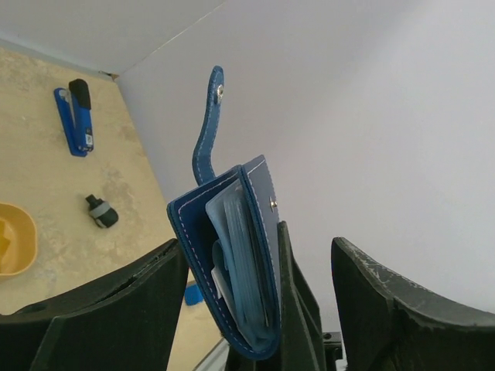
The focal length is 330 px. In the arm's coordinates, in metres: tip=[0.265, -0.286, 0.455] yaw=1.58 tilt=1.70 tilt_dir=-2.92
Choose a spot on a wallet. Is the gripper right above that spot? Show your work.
Wallet: at (241, 255)
Spot straight below the gripper: left of the picture
Offset right in the picture ≈ -0.013 m (as if seen from straight overhead; perspective puts the point's pixel right of the landing spot)
Offset up in the picture ≈ -0.018 m
Picture right, in the arm's axes = (cos(yaw), sin(yaw)) = (cos(1.58), sin(1.58)) = (-0.009, 1.000)
Picture up, in the arm's axes = (-sin(yaw), cos(yaw)) = (-1.000, -0.009)
Move = offset right × picture right + offset up × picture up = -0.013 × (-0.009, 1.000) + (-0.018) × (-1.000, -0.009) = (0.018, -0.013) m
Target = tip + move = (0.265, -0.286) + (0.018, -0.013) = (0.283, -0.299) m
Distance to move = √(0.018² + (-0.013)²) = 0.022 m
Lined up (within 0.02 m)? 0.022 ≥ 0.02, so no
